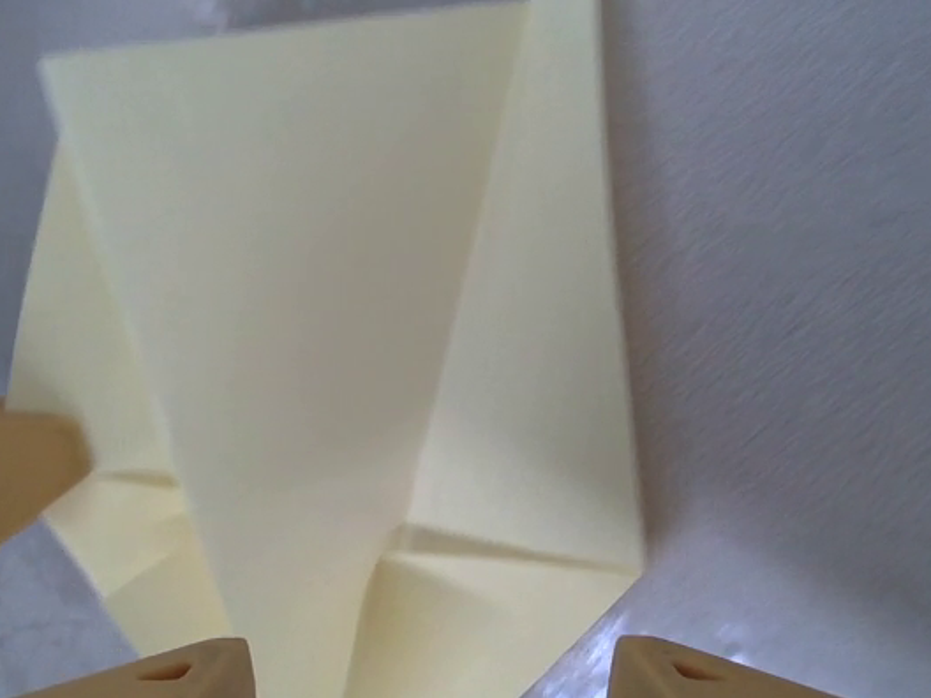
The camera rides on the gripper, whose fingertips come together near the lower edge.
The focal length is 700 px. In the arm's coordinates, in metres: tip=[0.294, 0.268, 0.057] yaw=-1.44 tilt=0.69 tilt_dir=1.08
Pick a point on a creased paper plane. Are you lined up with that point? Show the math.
Creased paper plane: pixel (346, 353)
Where the gripper would land, going straight down: (569, 579)
Error right in the picture ≈ -0.045 m
Error up in the picture ≈ 0.042 m
Picture right, in the arm's axes = (cos(yaw), sin(yaw)) = (cos(-1.44), sin(-1.44)) = (0.130, -0.991)
Picture up, in the arm's axes = (-sin(yaw), cos(yaw)) = (0.991, 0.130)
Move = error right * picture right + error up * picture up = -0.045 * (0.130, -0.991) + 0.042 * (0.991, 0.130) = (0.036, 0.050) m
Target = tip + move = (0.294, 0.268) + (0.036, 0.050) = (0.330, 0.318) m
Distance to move = sqrt(0.036^2 + 0.050^2) = 0.062 m
Lined up (within 0.02 m)? 0.062 >= 0.02, so no
